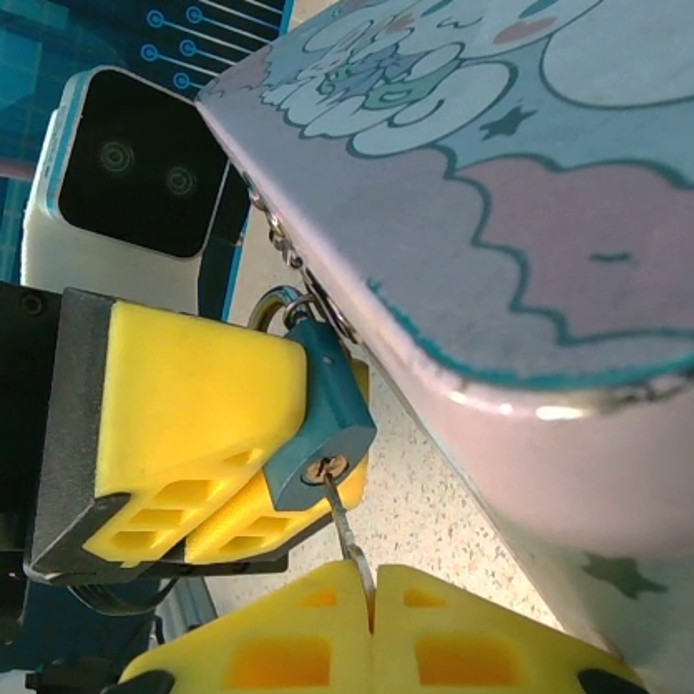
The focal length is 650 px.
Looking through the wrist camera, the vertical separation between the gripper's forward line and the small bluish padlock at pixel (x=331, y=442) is 0.5 inches up.
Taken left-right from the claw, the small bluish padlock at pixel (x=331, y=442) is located 0.3 inches left.
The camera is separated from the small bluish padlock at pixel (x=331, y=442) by 4.2 inches.
